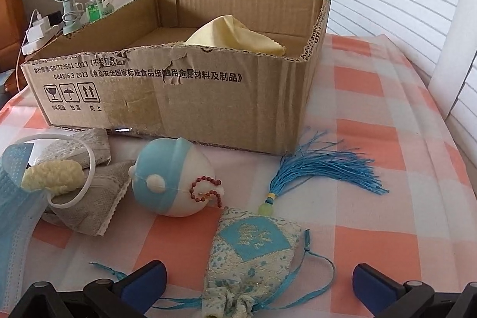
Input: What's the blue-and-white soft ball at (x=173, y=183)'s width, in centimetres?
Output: I'd say 4.7 cm.
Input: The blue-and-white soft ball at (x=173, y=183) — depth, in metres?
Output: Looks like 0.147 m.
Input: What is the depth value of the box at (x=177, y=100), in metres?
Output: Maybe 0.181 m.
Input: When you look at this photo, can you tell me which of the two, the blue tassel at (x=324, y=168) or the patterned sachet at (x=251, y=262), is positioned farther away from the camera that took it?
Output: The blue tassel is farther.
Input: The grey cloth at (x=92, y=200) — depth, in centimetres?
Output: Its depth is about 14.7 cm.
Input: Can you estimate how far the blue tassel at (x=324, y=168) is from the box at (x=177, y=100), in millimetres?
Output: 112 mm or so.
